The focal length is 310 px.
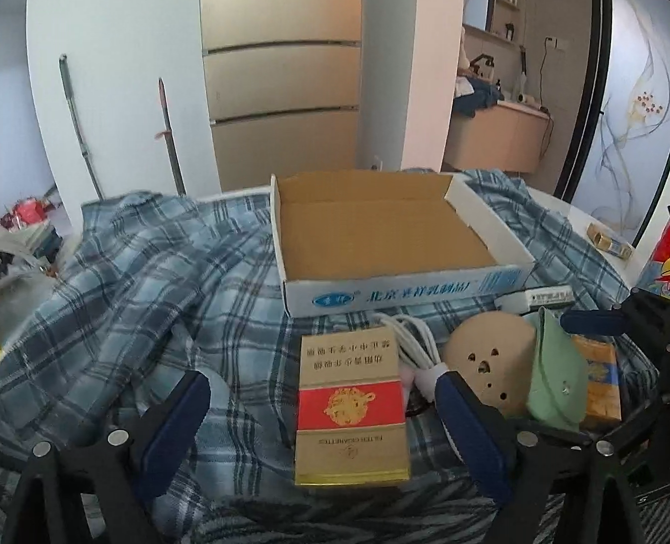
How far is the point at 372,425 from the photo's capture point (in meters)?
0.14

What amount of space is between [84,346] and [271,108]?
0.94 meters

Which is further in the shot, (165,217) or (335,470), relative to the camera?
(165,217)

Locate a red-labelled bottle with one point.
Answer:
(668, 272)

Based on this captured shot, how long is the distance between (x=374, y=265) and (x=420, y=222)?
10.7 cm

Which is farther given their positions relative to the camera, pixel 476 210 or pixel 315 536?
pixel 476 210

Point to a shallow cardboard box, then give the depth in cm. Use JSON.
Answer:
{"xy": [403, 291], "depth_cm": 24.0}

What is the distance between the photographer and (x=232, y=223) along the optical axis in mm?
342

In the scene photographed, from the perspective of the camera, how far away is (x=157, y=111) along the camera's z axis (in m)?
1.13

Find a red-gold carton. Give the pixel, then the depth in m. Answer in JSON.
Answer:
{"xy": [350, 401], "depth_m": 0.147}

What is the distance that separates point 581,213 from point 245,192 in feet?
2.08

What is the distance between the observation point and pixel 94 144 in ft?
3.52

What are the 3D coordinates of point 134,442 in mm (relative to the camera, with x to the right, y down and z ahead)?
(-53, 45, 59)

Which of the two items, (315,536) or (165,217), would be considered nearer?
(315,536)

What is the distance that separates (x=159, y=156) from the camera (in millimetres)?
1276

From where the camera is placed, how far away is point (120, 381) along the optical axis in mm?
157

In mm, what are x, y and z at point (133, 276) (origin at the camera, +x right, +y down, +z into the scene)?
(-184, 2, 238)

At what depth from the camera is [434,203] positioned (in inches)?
15.63

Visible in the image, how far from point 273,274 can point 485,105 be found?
4.574 ft

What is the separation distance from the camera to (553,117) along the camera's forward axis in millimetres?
1406

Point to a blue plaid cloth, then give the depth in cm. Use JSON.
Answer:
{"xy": [148, 291], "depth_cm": 22.4}
